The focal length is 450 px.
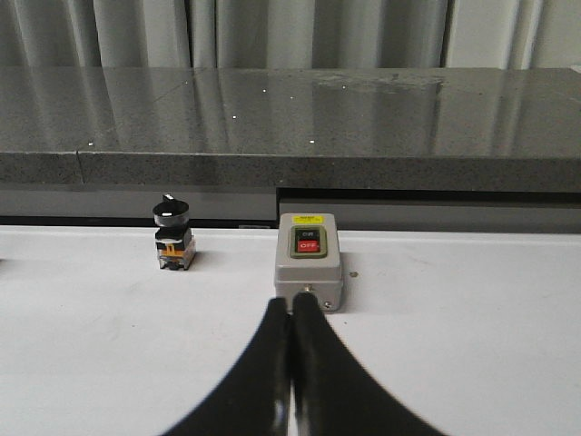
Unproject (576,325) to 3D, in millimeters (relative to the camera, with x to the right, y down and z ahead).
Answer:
(245, 100, 382)

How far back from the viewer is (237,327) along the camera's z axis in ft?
1.259

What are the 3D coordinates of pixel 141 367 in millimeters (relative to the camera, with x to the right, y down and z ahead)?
(-112, 123, 345)

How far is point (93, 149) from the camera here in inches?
20.13

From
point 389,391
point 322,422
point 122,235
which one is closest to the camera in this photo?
point 322,422

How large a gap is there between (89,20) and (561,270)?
3.552 feet

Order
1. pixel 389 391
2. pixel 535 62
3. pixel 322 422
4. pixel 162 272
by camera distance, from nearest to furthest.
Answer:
1. pixel 322 422
2. pixel 389 391
3. pixel 162 272
4. pixel 535 62

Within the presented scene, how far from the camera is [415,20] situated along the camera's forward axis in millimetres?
1039

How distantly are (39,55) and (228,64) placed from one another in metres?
0.469

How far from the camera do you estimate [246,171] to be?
49.8 centimetres

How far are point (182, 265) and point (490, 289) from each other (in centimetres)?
30.2

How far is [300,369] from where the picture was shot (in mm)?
86

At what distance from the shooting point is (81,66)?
1.089 m

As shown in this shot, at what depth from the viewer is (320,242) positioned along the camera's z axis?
406 millimetres

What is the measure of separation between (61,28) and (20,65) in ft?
0.477

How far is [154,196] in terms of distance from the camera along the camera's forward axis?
53.0cm

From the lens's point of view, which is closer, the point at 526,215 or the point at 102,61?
the point at 526,215

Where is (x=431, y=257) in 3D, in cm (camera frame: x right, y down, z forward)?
(15.3, 5.3, 47.7)

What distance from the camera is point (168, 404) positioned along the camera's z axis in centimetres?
31.4

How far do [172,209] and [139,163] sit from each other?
9.9 cm

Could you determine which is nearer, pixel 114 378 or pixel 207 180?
pixel 114 378

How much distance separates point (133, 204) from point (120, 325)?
0.189 meters

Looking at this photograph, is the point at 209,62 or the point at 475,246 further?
the point at 209,62
